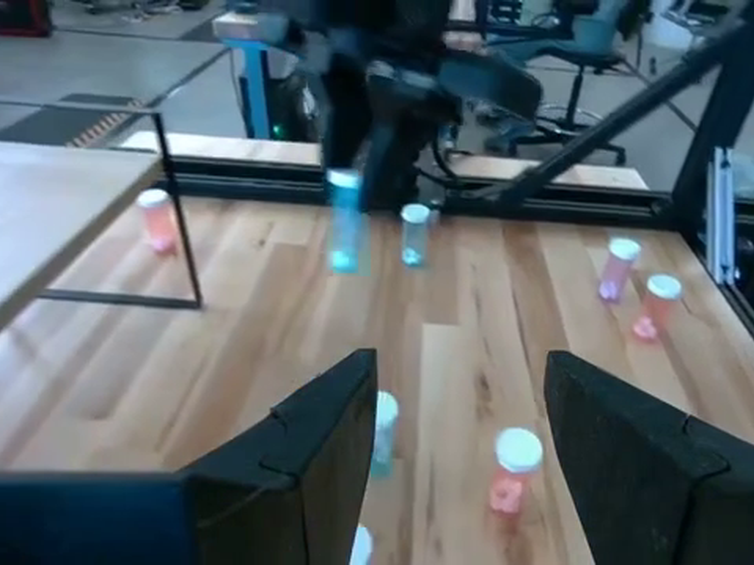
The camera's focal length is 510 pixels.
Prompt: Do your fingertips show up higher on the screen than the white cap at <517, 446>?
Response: Yes.

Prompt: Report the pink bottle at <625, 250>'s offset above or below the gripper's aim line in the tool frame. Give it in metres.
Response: Down: 0.076 metres.

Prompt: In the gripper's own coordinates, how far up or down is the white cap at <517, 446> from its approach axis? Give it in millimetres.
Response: Down: 133 millimetres.

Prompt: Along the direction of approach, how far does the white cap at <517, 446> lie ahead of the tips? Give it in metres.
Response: Around 0.150 metres.

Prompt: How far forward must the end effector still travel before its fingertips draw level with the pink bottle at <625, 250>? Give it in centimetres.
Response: Around 36.6 centimetres.

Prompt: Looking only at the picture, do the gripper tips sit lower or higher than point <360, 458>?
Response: Higher.

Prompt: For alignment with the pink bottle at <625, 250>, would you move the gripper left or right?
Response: Right.

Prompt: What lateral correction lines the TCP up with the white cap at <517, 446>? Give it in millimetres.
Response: Right: 44 millimetres.

